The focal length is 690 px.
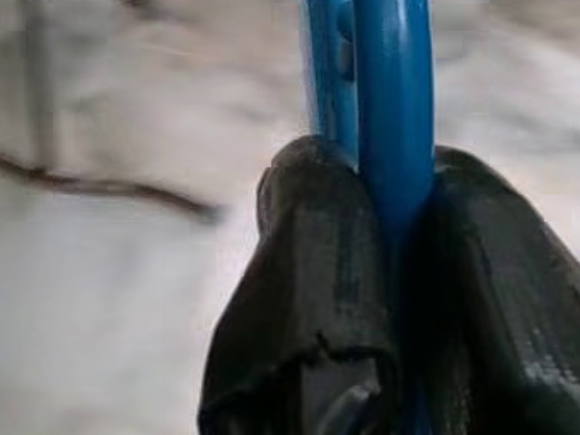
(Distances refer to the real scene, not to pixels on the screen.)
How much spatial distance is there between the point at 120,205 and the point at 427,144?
89.6 centimetres

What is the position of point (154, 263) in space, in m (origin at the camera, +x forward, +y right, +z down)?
(0.886, -0.174, 0.059)

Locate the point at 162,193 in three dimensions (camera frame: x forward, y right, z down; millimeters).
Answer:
(859, -158, -30)

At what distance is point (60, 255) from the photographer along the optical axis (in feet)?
2.937

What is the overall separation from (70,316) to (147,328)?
0.099m

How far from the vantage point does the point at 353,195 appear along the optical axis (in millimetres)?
75

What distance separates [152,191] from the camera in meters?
0.853

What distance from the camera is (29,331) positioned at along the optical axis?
0.842 m

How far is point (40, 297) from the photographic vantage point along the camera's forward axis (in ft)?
2.834

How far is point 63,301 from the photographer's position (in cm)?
86.1

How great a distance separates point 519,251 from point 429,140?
0.059ft

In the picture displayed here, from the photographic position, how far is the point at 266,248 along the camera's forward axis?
0.071 meters

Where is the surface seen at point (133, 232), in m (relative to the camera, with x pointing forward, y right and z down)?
(0.912, -0.206, 0.020)

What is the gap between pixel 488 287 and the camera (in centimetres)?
6.2

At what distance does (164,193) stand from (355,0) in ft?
2.633

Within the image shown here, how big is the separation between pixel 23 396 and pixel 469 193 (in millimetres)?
836

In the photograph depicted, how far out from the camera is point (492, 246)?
2.56 inches
